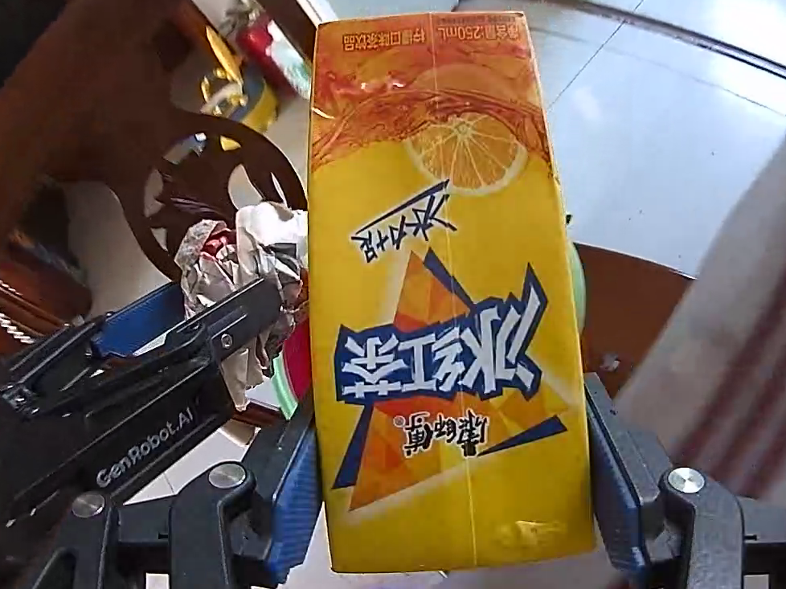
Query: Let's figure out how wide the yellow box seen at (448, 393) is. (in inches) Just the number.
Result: 2.2
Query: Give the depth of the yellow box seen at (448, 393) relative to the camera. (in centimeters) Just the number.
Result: 9.9
